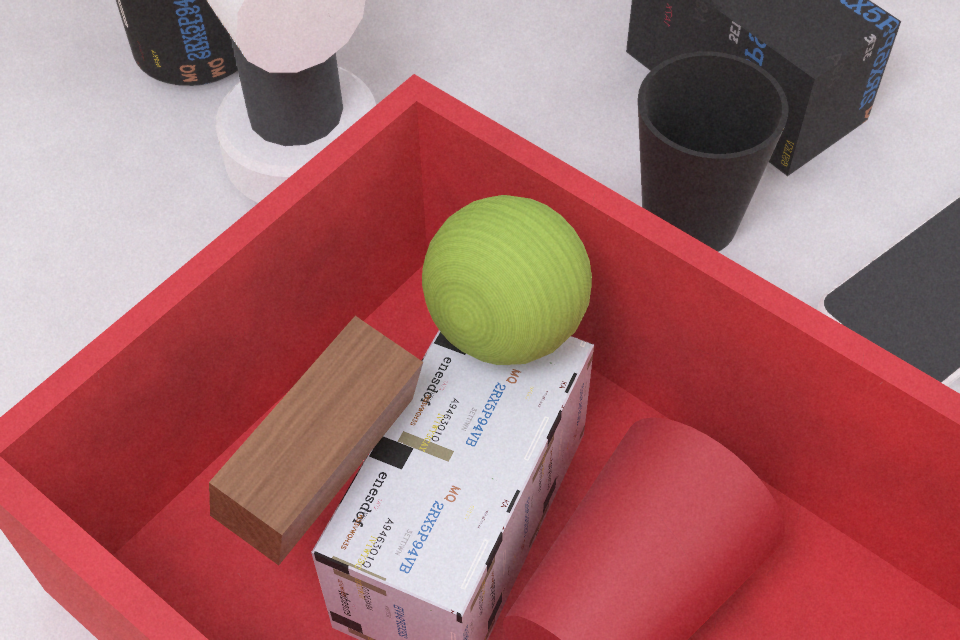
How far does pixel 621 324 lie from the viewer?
0.580 metres

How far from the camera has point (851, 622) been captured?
54.8 cm

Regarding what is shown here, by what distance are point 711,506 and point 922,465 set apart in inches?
3.38

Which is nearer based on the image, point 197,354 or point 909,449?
point 909,449

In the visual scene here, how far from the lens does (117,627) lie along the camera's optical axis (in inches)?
18.36

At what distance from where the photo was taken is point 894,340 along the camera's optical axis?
0.627 metres

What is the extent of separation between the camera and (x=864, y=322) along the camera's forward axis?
63.4 centimetres

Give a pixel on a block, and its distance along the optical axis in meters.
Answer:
(314, 440), 0.471 meters

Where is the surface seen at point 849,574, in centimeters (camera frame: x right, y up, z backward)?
(16.4, -11.3, -56.1)

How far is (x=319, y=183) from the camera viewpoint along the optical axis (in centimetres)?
54.3

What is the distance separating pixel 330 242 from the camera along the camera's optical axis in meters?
0.576

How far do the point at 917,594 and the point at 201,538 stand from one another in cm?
32.0

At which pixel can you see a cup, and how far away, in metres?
(712, 122), 0.660 metres

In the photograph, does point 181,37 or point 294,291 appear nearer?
point 294,291

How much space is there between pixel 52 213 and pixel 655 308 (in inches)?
13.57

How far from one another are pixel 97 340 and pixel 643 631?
0.240 m

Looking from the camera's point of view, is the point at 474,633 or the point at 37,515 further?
the point at 474,633

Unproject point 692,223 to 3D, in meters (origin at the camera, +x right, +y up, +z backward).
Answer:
(0.108, 0.049, -0.641)

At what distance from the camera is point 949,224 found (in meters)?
0.670
